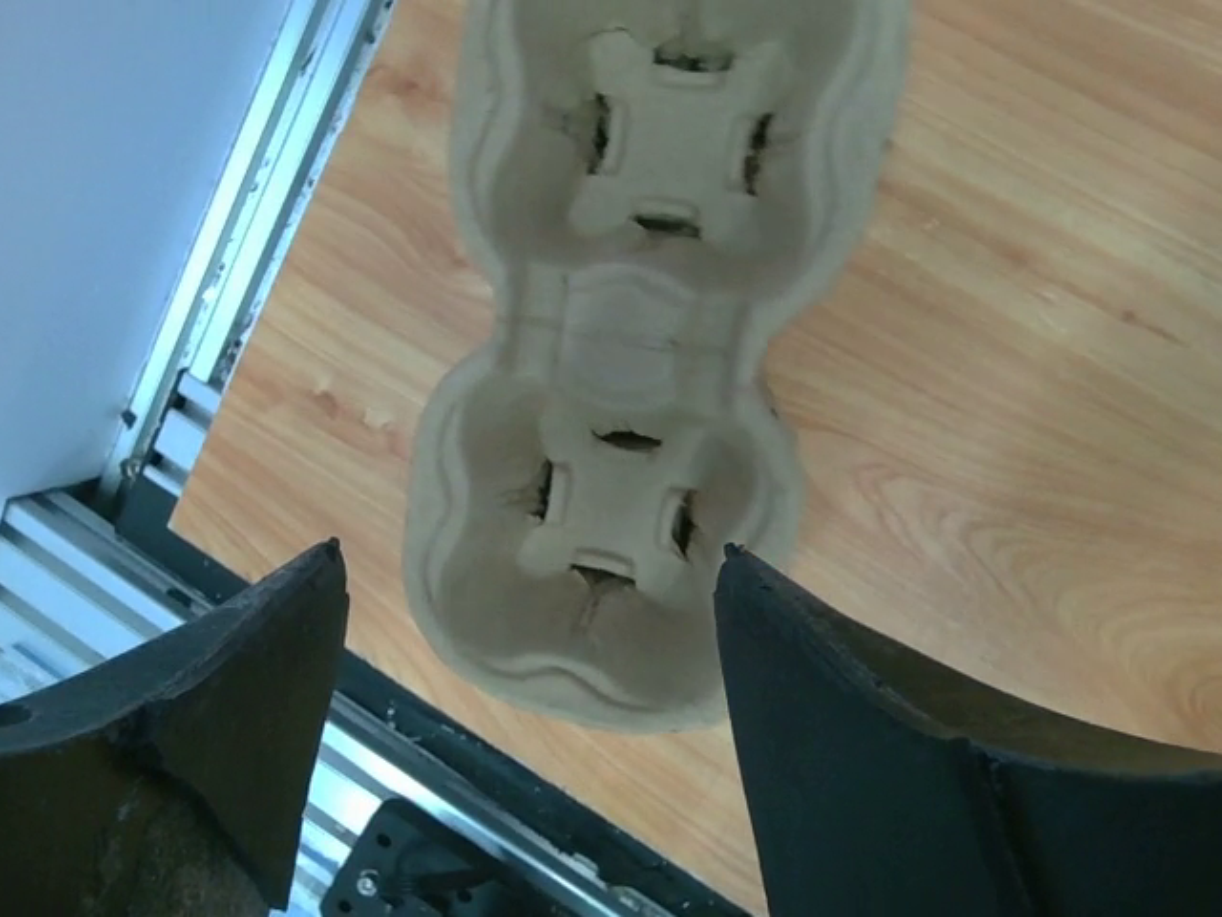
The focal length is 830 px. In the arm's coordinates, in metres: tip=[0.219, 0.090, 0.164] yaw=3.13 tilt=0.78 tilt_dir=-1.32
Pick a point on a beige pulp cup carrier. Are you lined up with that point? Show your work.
Beige pulp cup carrier: at (673, 128)
Where the gripper would land if lowered straight down: (622, 470)
Gap right in the image ≈ 0.013 m
Gap up in the image ≈ 0.101 m
Image right, in the arm's axes = (cos(yaw), sin(yaw)) = (cos(3.13), sin(3.13)) = (-1.000, 0.012)
Image up, in the arm's axes = (-sin(yaw), cos(yaw)) = (-0.012, -1.000)
Move = gap right * image right + gap up * image up = 0.013 * (-1.000, 0.012) + 0.101 * (-0.012, -1.000) = (-0.014, -0.101) m
Target = tip + move = (0.219, 0.090) + (-0.014, -0.101) = (0.205, -0.011) m
Distance to move = sqrt((-0.014)^2 + (-0.101)^2) = 0.102 m
Lined up (within 0.02 m)? 0.102 >= 0.02, so no
